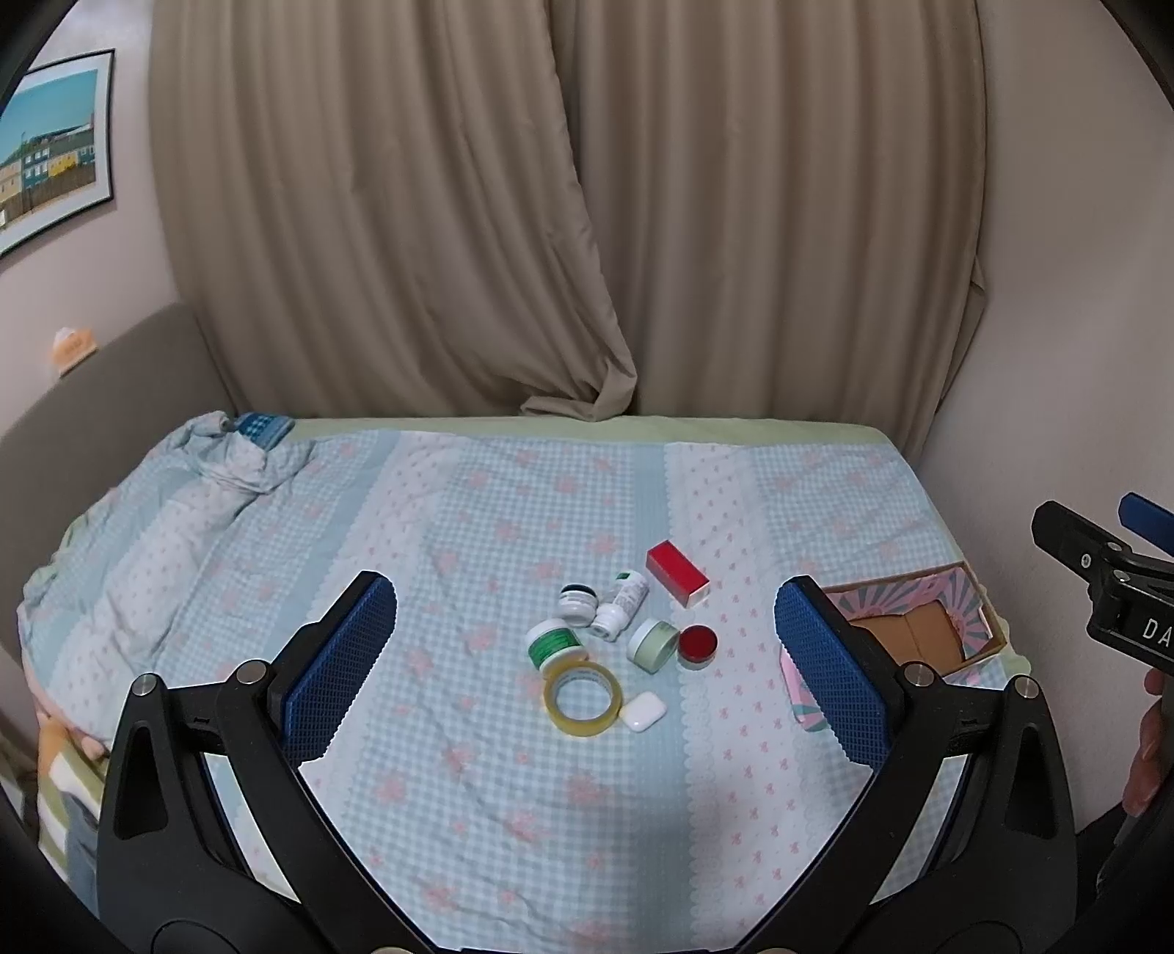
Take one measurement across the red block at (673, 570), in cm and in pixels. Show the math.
Physical span ≈ 11.3 cm
Opposite edges: (651, 548), (703, 600)
Span in the image = √((703 − 651)² + (600 − 548)²) = 74 px
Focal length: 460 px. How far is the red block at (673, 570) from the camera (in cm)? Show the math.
Depth = focal length × physical span ÷ span in the image = 460 × 11.3 ÷ 74 = 70.2 cm
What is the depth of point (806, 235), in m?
0.806
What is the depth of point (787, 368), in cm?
101.2
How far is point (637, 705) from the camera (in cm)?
51.3
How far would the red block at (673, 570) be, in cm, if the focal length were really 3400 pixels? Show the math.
Depth = focal length × physical span ÷ span in the image = 3400 × 11.3 ÷ 74 = 519.2 cm
